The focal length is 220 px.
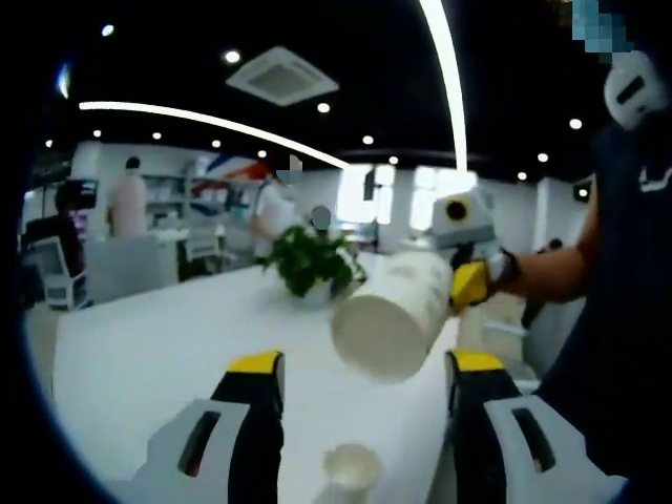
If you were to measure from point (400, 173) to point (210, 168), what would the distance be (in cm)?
486.5

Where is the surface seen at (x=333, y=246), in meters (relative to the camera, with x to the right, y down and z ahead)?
(-0.092, -0.044, 0.812)

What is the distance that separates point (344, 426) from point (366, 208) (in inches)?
233.64

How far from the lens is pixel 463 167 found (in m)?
4.363

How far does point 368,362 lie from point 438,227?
0.614ft

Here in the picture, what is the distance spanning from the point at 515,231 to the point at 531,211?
2.329ft

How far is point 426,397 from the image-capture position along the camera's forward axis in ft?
1.375

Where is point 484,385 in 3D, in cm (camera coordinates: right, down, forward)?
(5.1, 5.1, 6.9)

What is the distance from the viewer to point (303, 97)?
2.027 m

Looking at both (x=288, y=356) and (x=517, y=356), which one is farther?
(x=517, y=356)

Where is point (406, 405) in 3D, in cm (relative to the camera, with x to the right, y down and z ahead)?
(10.3, 31.5, 39.5)

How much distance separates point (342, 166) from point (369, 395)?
6.410m

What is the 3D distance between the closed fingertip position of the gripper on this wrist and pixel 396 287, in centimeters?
4.3

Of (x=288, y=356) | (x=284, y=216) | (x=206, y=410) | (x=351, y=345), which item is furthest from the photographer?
(x=284, y=216)

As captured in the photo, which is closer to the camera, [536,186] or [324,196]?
[536,186]

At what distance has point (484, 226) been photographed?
21.9 centimetres

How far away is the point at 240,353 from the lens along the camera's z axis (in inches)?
19.58

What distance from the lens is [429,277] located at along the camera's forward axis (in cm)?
13.2

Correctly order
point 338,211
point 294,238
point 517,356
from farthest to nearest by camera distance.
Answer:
point 338,211, point 517,356, point 294,238

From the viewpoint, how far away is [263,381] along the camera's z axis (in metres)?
0.080

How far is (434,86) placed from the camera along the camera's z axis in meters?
2.144

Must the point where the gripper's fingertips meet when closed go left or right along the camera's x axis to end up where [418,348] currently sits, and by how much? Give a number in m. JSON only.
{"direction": "right", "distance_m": 0.030}

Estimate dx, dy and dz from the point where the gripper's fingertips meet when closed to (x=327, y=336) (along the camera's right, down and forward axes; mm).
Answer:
(-94, 190, 531)

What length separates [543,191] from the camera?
3632 millimetres

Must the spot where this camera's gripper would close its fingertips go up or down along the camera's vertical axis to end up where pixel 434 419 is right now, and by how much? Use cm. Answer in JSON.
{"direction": "down", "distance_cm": 27.8}

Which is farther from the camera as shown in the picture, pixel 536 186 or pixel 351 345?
pixel 536 186

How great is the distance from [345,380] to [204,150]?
5750 mm
